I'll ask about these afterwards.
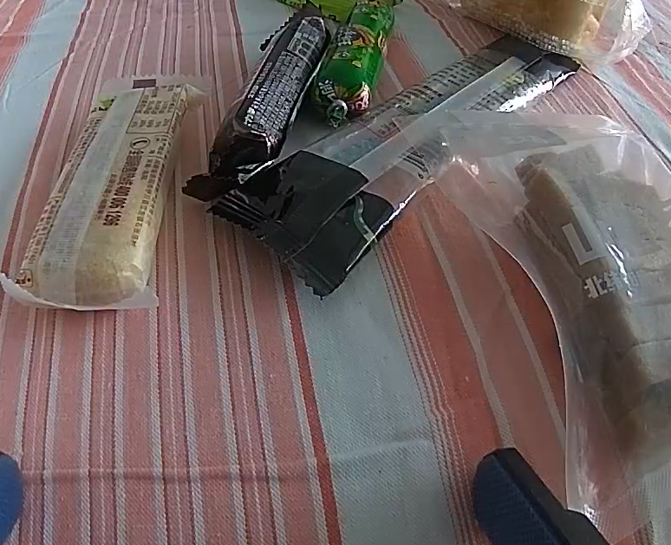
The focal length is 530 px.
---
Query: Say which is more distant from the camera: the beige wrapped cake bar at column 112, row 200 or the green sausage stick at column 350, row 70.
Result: The green sausage stick.
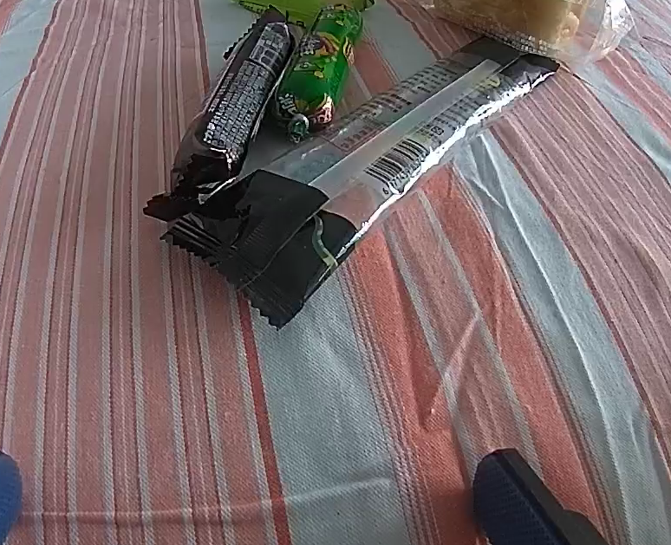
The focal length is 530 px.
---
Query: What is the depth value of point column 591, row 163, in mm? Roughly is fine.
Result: 206 mm.
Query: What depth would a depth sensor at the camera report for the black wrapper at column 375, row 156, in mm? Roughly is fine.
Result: 161 mm.
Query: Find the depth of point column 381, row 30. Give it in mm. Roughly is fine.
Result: 252 mm.
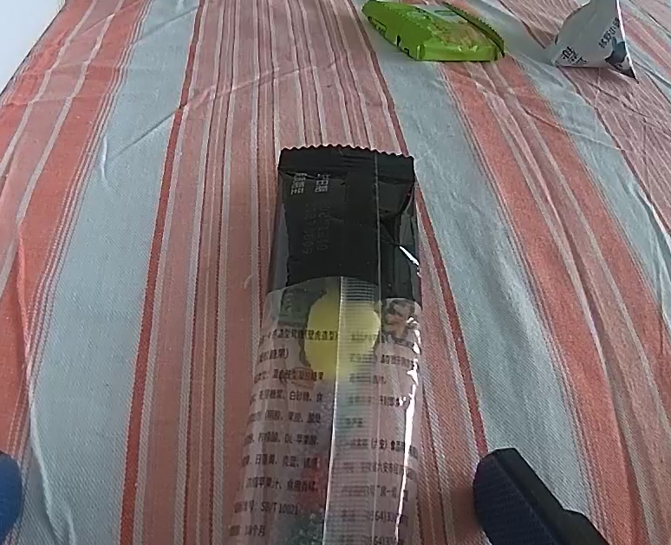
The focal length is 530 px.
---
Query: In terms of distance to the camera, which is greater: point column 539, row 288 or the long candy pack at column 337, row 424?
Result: Point column 539, row 288.
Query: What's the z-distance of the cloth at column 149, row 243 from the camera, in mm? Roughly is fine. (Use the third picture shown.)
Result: 145 mm.
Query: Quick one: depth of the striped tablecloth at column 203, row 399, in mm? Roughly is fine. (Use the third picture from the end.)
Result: 120 mm.
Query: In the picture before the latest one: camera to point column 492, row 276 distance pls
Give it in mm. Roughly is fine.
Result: 155 mm.
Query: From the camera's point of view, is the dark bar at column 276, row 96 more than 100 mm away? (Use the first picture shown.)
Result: Yes.
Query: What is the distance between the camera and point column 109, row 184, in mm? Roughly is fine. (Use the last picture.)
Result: 157 mm.
